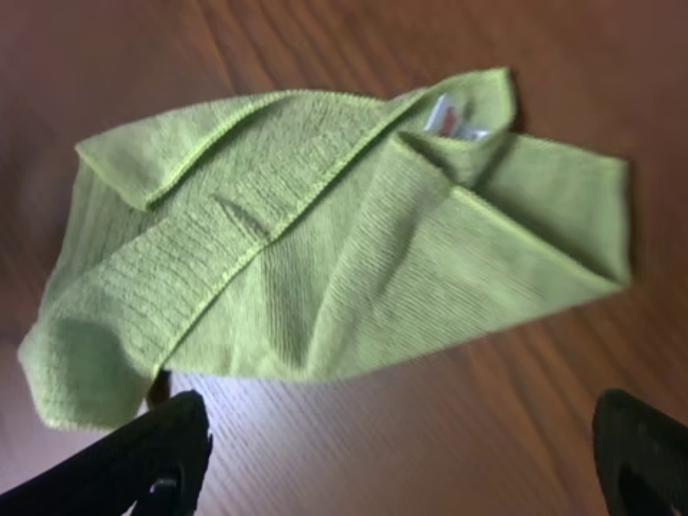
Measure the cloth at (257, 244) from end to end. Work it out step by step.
Real size ≈ 32.2 cm
Endpoints: (47, 290), (622, 165)
Size in pixels = √((622 - 47)² + (290 - 165)²) = 588 px
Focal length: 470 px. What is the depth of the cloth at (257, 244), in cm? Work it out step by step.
Distance from the camera = focal length × real size / size in pixels = 470 × 32.2 / 588 = 25.7 cm
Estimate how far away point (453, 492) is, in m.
0.23
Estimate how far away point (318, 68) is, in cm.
24.1
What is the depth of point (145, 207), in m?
0.26
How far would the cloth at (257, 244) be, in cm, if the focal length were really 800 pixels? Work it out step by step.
Distance from the camera = focal length × real size / size in pixels = 800 × 32.2 / 588 = 43.8 cm
